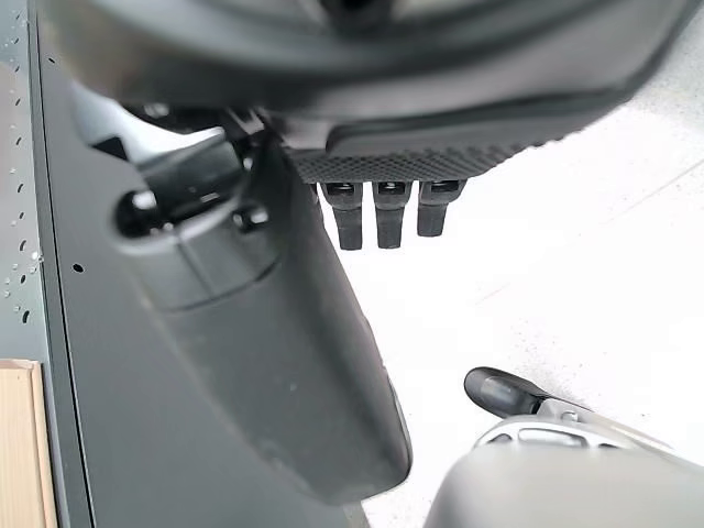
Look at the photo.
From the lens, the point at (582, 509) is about 143 mm away.
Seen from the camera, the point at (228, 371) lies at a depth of 62 mm.
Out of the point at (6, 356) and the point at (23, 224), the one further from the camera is the point at (23, 224).
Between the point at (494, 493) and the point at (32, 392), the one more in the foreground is the point at (494, 493).
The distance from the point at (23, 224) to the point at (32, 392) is 200 mm.
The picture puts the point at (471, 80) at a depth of 54 mm.
